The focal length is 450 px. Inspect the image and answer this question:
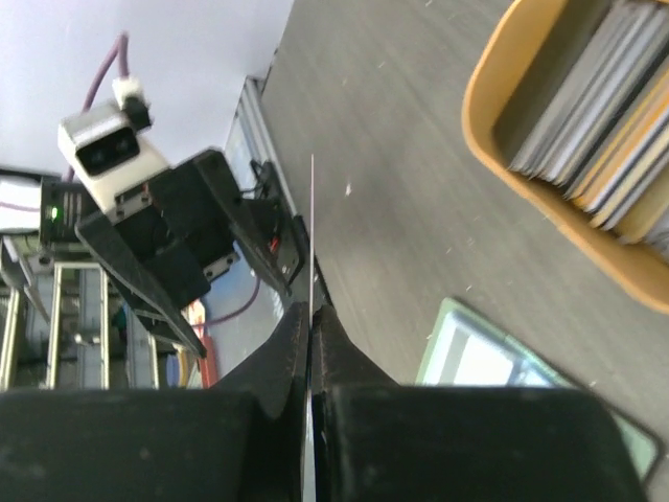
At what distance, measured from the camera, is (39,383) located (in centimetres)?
362.2

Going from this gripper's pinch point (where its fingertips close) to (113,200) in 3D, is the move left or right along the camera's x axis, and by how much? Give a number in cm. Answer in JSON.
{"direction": "left", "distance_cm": 15.1}

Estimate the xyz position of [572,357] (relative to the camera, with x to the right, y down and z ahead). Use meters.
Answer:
(0.137, 0.061, 0.263)

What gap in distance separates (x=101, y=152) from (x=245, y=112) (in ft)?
1.751

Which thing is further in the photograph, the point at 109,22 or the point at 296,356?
the point at 109,22

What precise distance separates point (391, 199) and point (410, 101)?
87 mm

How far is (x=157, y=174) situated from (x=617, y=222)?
0.954 feet

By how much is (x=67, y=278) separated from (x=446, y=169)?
187.86 inches

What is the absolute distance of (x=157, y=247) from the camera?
0.338m

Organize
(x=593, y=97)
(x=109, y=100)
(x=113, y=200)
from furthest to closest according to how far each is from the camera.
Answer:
(x=113, y=200), (x=109, y=100), (x=593, y=97)

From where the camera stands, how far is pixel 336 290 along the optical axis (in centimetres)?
50.6

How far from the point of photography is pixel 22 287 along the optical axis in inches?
30.54

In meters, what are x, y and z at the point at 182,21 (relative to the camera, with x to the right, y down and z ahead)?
(-0.232, -0.350, 0.682)

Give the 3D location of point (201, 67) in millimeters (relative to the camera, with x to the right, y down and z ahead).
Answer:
(-223, -307, 749)

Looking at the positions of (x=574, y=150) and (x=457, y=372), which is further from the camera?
(x=457, y=372)

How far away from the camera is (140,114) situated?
30.7cm

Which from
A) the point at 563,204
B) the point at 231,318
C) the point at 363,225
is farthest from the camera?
the point at 231,318

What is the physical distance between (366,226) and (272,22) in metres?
0.455

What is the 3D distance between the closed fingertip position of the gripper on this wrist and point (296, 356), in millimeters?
54

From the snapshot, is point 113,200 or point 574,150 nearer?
point 574,150

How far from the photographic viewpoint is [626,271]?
203 millimetres

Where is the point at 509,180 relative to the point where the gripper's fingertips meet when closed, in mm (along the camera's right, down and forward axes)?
(104, -59, 103)

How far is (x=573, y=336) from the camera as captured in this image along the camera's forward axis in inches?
10.36

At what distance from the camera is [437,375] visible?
33.5 cm

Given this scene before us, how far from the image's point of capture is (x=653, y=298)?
189 mm

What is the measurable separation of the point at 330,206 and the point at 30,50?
509 mm

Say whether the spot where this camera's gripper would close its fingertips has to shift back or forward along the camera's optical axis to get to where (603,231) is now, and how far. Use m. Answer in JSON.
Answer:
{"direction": "forward", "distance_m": 0.081}
